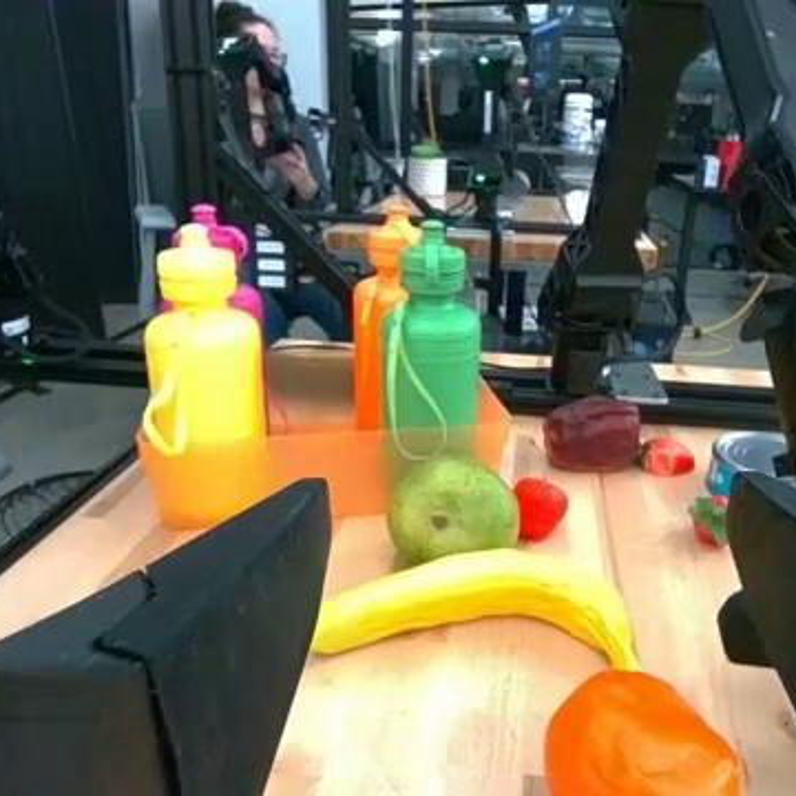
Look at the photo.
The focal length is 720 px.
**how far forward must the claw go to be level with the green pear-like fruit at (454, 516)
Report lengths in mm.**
Depth-wise, along the approach, the green pear-like fruit at (454, 516) lies in front of the fingers by 273 millimetres.

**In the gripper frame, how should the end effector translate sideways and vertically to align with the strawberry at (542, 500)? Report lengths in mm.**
The in-plane displacement from the gripper axis to the strawberry at (542, 500) amounts to 32 millimetres right and 186 millimetres down.

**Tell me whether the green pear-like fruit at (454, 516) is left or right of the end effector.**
The green pear-like fruit at (454, 516) lies to the gripper's left.

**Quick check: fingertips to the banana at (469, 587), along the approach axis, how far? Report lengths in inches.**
The forward distance from the fingertips along the gripper's axis to the banana at (469, 587) is 9.3 inches.

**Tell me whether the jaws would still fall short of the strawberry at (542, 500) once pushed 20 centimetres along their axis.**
yes

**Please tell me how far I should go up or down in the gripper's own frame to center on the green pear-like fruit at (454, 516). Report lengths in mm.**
The up/down offset of the green pear-like fruit at (454, 516) from the tool axis, in the tool frame, is 161 millimetres down.

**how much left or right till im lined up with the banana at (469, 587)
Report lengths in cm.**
The arm's lateral step to align the jaws with the banana at (469, 587) is 1.6 centimetres left.

